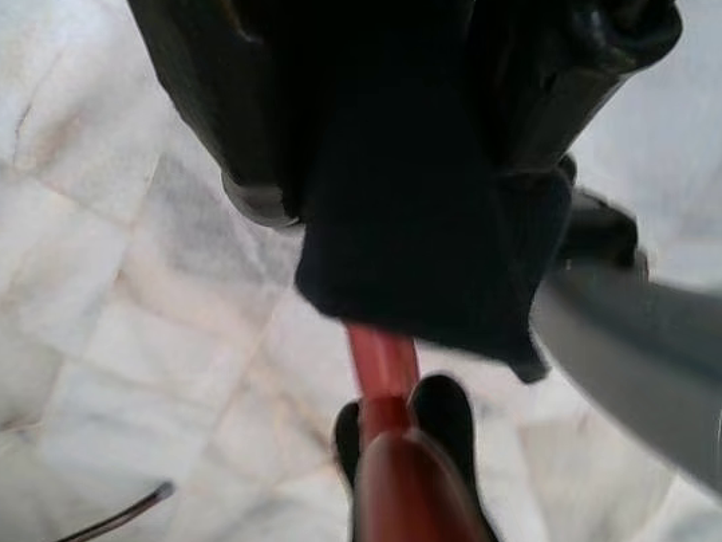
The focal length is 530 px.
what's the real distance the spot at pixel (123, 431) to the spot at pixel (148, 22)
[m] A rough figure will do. 0.99
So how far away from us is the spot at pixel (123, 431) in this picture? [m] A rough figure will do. 0.92
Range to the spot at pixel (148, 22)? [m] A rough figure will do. 0.06
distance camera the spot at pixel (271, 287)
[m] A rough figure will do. 0.80
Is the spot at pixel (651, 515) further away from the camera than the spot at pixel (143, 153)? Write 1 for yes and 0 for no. 1
